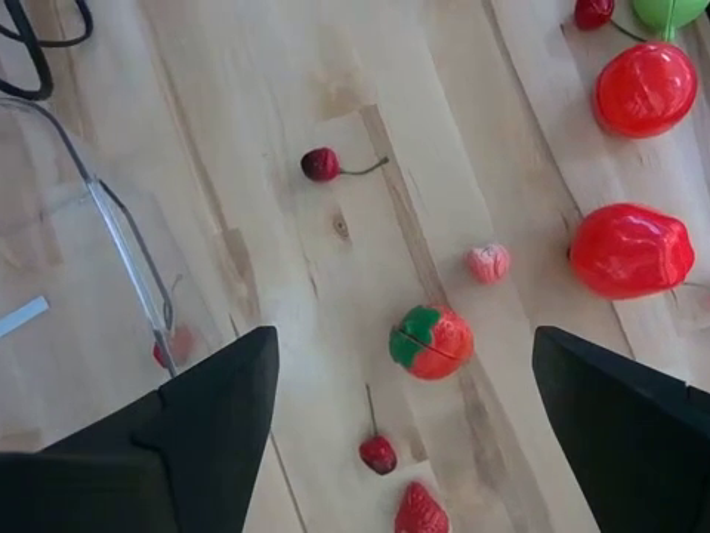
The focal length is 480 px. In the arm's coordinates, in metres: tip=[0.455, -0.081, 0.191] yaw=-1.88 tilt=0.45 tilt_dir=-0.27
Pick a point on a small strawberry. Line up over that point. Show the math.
Small strawberry: at (434, 341)
Going straight down, the gripper lands at: (396, 323)
Error right in the image: about 0.020 m
Error up in the image: about -0.008 m
Image right, in the arm's axes = (cos(yaw), sin(yaw)) = (cos(-1.88), sin(-1.88)) = (-0.304, -0.953)
Image up, in the arm's axes = (-sin(yaw), cos(yaw)) = (0.953, -0.304)
Move = error right * image right + error up * image up = 0.020 * (-0.304, -0.953) + (-0.008) * (0.953, -0.304) = (-0.014, -0.017) m
Goal = tip + move = (0.455, -0.081) + (-0.014, -0.017) = (0.441, -0.098) m
Length of the move = sqrt((-0.014)^2 + (-0.017)^2) = 0.022 m
Lined up to begin with (within 0.02 m)? 0.022 >= 0.02, so no
